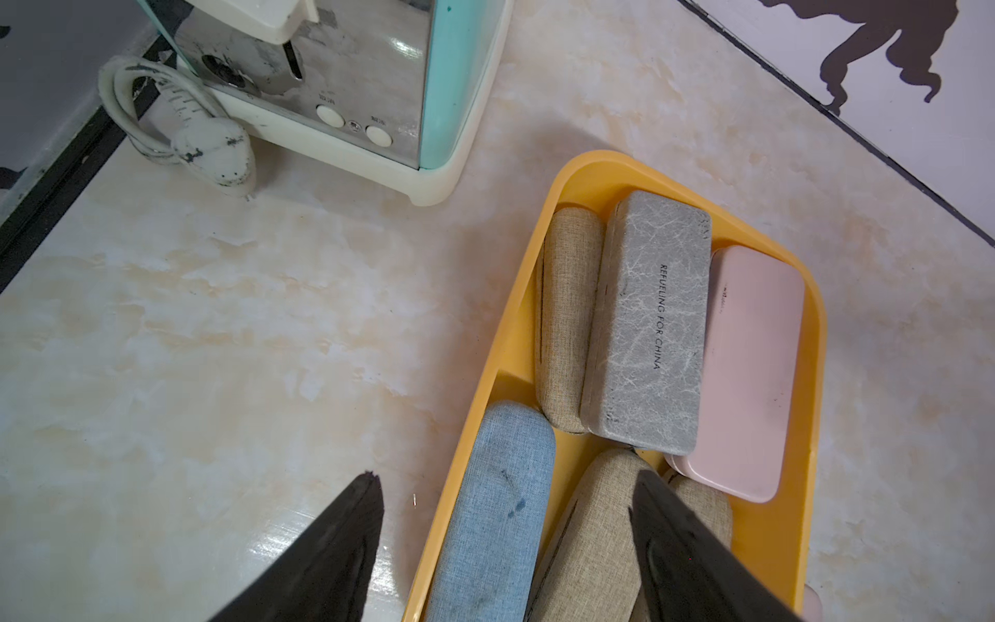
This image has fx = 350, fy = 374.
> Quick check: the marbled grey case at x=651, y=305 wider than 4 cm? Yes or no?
yes
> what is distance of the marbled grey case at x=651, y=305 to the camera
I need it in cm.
approx. 22.6 cm
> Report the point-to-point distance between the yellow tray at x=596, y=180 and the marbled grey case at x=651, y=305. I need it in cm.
approx. 9.2 cm
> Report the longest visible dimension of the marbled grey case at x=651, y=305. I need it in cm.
approx. 15.7 cm
